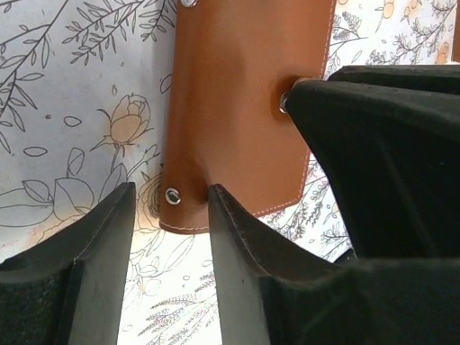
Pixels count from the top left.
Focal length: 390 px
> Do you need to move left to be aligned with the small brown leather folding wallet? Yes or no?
no
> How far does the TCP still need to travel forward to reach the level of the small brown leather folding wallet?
1.9 inches
